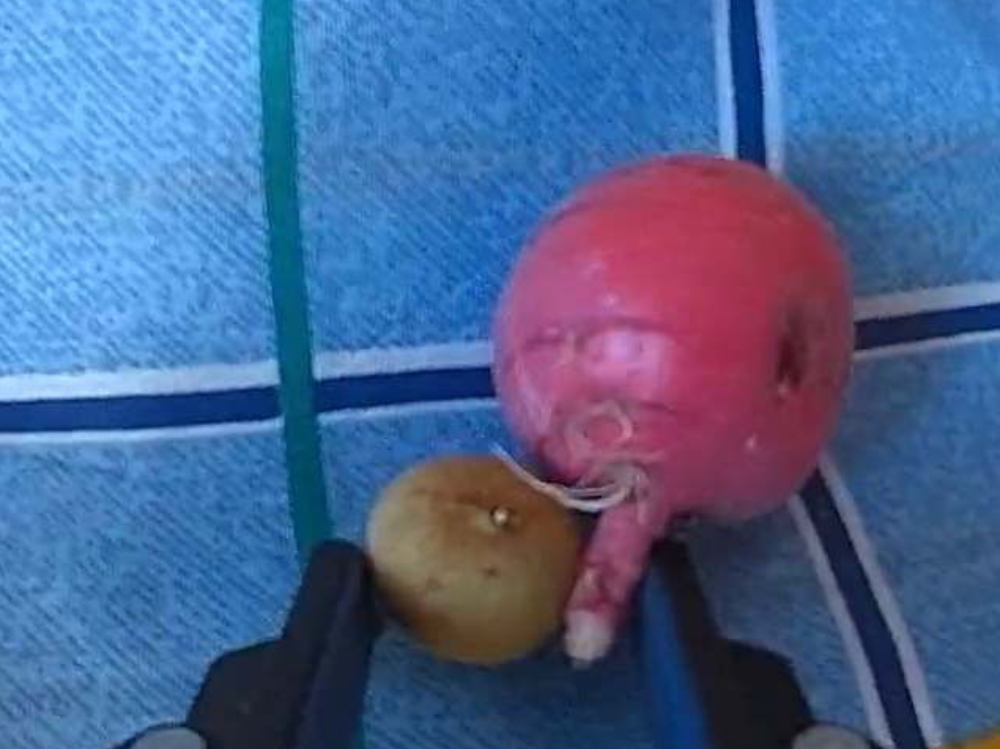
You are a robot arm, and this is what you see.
Operator: Rejecting the object shown higher in the frame, which of the big pink-red radish at [674, 339] or the small brown round fruit at [474, 559] would be chosen?
Robot: the small brown round fruit
Operator: Someone faces the lens and wants the small brown round fruit at [474, 559]. Starting from the big pink-red radish at [674, 339], which way should they reach, their right or left?
Robot: right
Operator: To shift the view from the small brown round fruit at [474, 559] toward the big pink-red radish at [674, 339], should the camera pan left or right?
Robot: right
